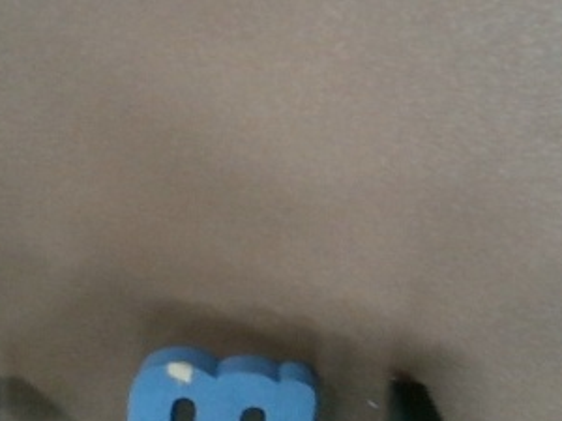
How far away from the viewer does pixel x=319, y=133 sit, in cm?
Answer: Roughly 13.8 cm.
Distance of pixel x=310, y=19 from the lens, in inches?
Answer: Estimated at 5.2 in.
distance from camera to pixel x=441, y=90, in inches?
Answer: Pixel x=441, y=90 sits about 5.3 in away.
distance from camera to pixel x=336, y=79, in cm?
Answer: It's about 13.5 cm away.
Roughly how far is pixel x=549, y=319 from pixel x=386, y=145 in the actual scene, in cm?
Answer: Approximately 4.7 cm.
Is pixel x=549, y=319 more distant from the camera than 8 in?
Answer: No.
